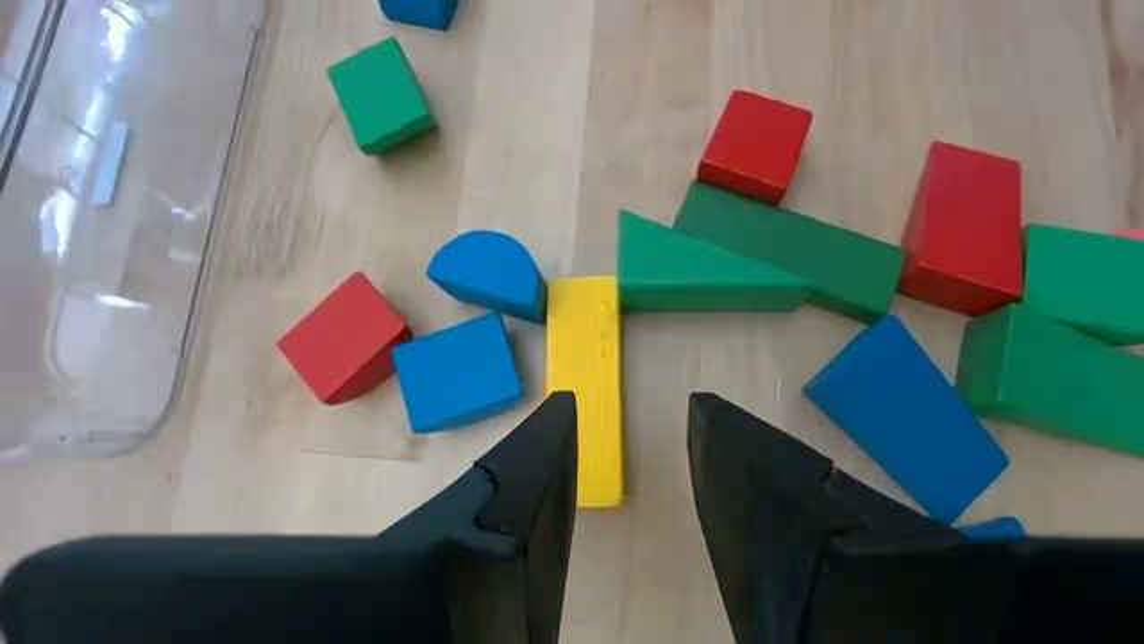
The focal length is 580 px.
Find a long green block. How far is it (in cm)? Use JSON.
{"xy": [848, 262], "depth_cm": 18.6}
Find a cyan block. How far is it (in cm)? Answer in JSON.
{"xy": [883, 392], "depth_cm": 17.2}
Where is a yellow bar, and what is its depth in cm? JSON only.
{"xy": [581, 296], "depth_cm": 19.2}
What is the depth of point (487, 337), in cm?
18.7
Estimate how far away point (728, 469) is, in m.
0.083
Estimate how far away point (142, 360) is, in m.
0.224
